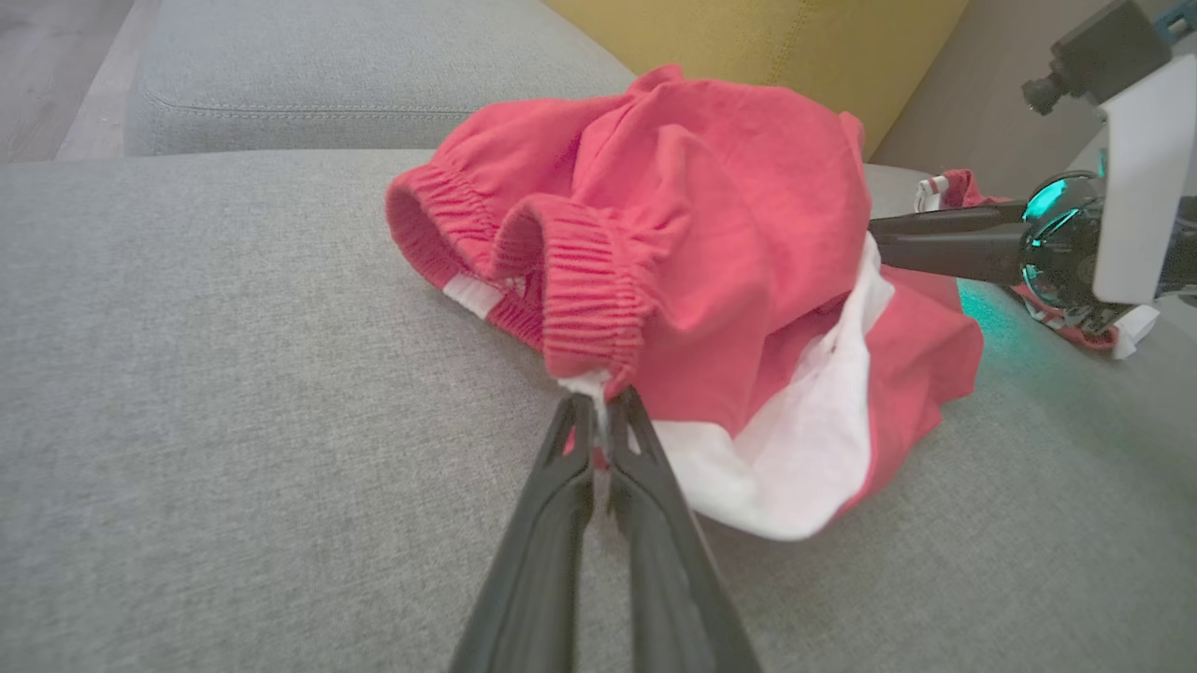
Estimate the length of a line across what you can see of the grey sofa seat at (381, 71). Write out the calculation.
True span ≈ 50.1 cm
Opposite edges: (137, 78), (622, 65)
Span in pixels = √((622 - 137)² + (78 - 65)²) = 485 px
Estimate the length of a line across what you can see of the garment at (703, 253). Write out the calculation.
True span ≈ 18.1 cm
Opposite edges: (526, 101), (920, 438)
Span in pixels = √((920 - 526)² + (438 - 101)²) = 518 px
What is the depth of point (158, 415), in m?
0.12
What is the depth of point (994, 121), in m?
0.58
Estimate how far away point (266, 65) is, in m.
0.37
